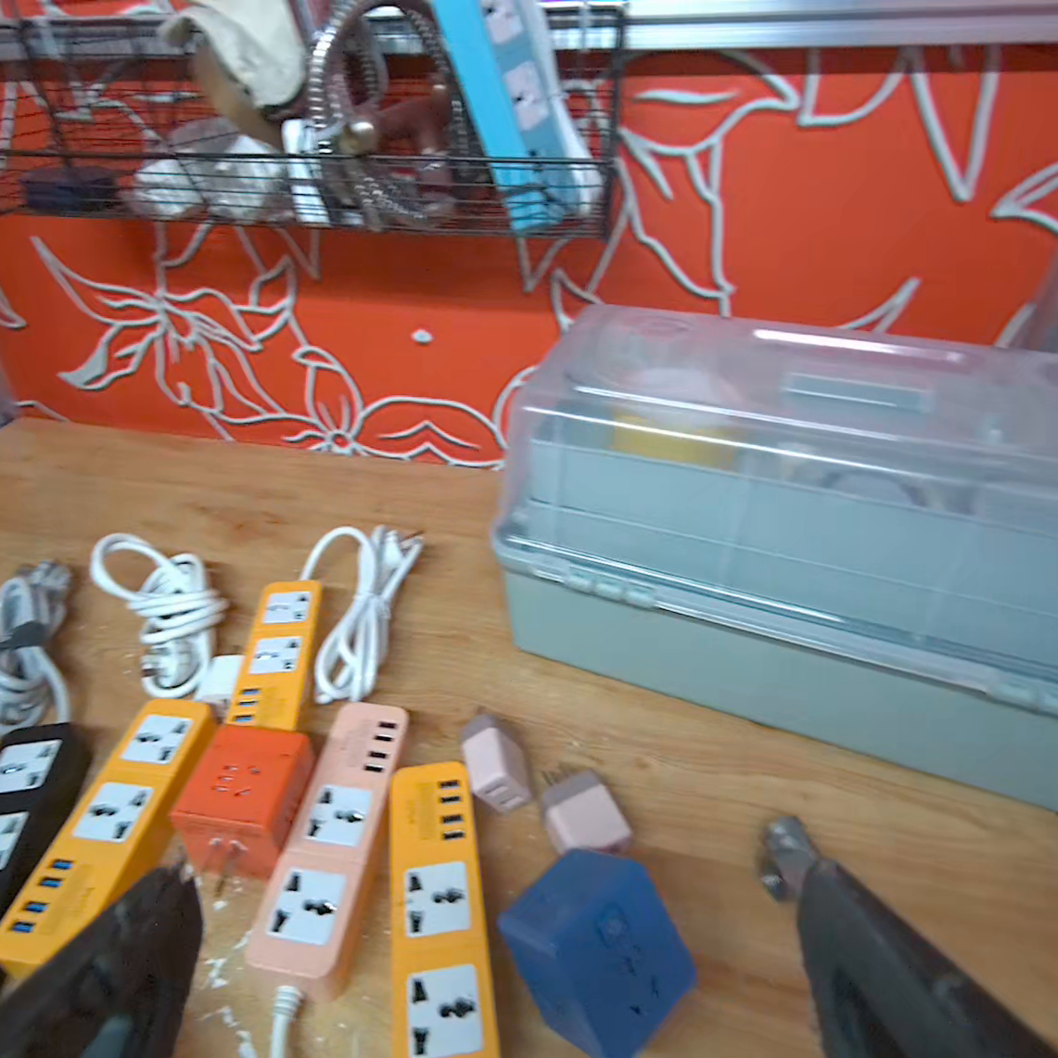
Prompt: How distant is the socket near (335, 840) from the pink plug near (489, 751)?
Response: ~10.3 centimetres.

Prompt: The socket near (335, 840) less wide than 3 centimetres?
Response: Nope.

